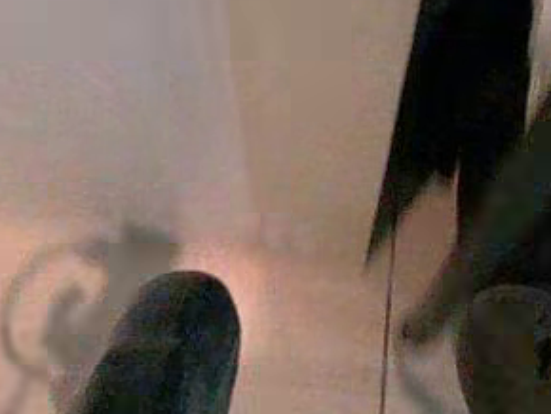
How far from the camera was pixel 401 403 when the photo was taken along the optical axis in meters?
0.649

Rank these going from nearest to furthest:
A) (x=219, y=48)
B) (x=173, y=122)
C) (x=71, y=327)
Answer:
(x=219, y=48) < (x=173, y=122) < (x=71, y=327)

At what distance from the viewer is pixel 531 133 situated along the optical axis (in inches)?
13.18

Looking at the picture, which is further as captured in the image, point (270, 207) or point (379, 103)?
point (270, 207)

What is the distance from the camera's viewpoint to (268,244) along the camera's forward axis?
0.688m

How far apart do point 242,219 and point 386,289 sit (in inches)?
5.85

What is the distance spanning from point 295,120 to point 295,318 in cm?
25.3

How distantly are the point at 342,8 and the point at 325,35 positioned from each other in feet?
0.084

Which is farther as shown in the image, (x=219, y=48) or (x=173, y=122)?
(x=173, y=122)

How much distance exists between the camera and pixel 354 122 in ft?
1.561

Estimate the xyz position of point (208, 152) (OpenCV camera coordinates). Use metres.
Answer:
(-0.047, -0.037, 0.550)

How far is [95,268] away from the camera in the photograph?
2.359 ft

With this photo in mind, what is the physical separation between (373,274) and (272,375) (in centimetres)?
13.0

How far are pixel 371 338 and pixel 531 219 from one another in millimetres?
309

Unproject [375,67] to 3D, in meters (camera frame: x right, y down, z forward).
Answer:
(0.054, -0.075, 0.421)

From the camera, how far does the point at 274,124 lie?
1.620ft

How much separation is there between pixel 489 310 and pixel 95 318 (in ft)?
2.095

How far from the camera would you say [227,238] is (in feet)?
2.317

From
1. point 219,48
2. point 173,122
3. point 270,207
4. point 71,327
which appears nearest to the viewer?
point 219,48

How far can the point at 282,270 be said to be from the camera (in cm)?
70.4

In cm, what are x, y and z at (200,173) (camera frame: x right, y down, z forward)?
(-5.7, -2.4, 58.8)

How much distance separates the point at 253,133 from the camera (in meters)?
0.512
